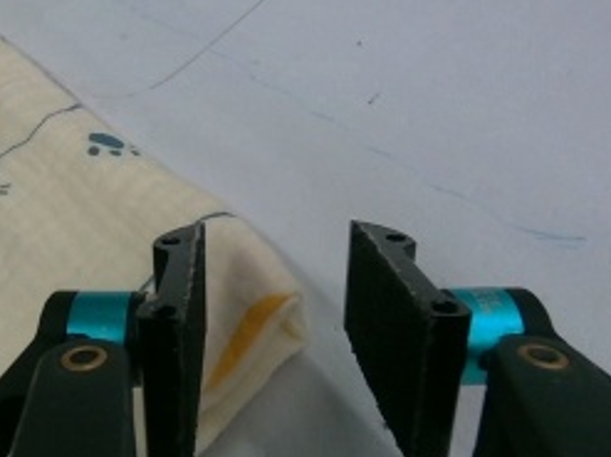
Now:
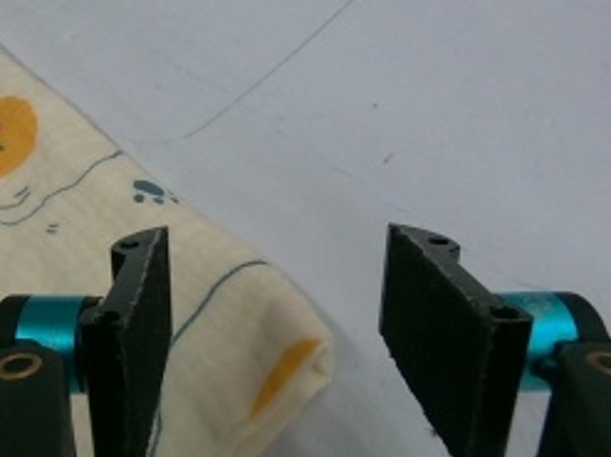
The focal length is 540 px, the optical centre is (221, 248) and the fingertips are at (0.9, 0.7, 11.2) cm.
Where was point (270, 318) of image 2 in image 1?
[233, 274]
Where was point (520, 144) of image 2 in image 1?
[523, 76]
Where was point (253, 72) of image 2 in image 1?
[226, 16]
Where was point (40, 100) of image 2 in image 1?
out of view
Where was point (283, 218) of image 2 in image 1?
[253, 167]
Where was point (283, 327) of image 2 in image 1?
[247, 283]
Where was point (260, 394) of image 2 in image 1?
[222, 359]
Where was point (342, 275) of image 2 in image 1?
[317, 225]
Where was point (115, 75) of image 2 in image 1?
[74, 24]
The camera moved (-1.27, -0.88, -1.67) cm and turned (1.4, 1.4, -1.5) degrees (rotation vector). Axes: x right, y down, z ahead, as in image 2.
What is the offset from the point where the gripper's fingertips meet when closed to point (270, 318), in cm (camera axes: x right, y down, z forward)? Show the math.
Match in image 1: (233, 274)
Lens distortion: small
Corrected for the turn = (233, 274) rotated by (-1.4, -1.4, 1.5) degrees = (219, 287)
Shift in x = 219 - 270 = -51 px
Pixels from centre = 219 - 221 = -2 px
Depth = (focal length * move right - pixels from centre * move ahead) / shift = (540 * (-1.27) - (-2) * (-1.67)) / (-51) = (-685.8 - 3.34) / (-51) = -689.14 / (-51) = 13.5 cm
Right of the camera = (x - centre x) * depth / focal length = (270 - 221) * 13.5 / 540 = 1.2 cm
Down from the camera = (y - centre y) * depth / focal length = (318 - 248) * 13.5 / 540 = 1.8 cm
Offset = (right, down, depth) - fingertips = (1.2, 1.8, 13.5) - (0.9, 0.7, 11.2) = (0.3, 1.1, 2.3) cm
Between the fingers? no
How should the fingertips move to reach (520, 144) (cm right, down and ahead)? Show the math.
Match in image 1: (523, 76)
Lens distortion: small
Corrected for the turn = (523, 76) rotated by (-1.4, -1.4, 1.5) degrees = (508, 100)
Shift in y = 100 - 144 = -44 px
Pixels from centre = 100 - 248 = -148 px
Depth = (focal length * move down - pixels from centre * move ahead) / shift = (540 * (-0.88) - (-148) * (-1.67)) / (-44) = (-475.2 - 247.16) / (-44) = -722.36 / (-44) = 16.4 cm
Right of the camera = (x - centre x) * depth / focal length = (520 - 221) * 16.4 / 540 = 9.1 cm
Down from the camera = (y - centre y) * depth / focal length = (144 - 248) * 16.4 / 540 = -3.2 cm
Offset = (right, down, depth) - fingertips = (9.1, -3.2, 16.4) - (0.9, 0.7, 11.2) = (8.2, -3.9, 5.2) cm
Between the fingers? no
